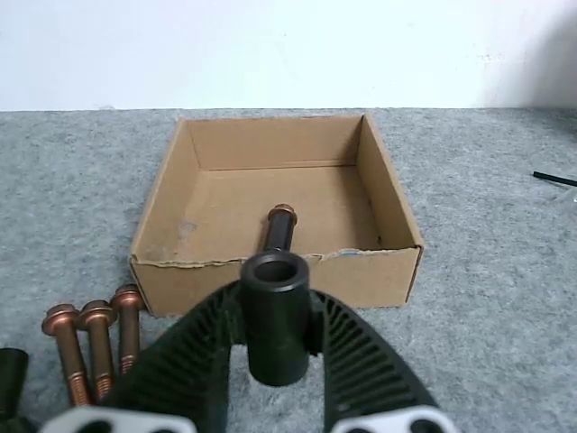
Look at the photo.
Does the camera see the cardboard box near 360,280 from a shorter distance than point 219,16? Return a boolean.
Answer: True
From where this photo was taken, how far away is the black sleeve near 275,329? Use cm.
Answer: 11.2
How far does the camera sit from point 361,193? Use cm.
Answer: 33.4
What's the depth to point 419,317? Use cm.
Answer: 24.2
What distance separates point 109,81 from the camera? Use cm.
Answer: 43.4
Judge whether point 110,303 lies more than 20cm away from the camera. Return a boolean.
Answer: True
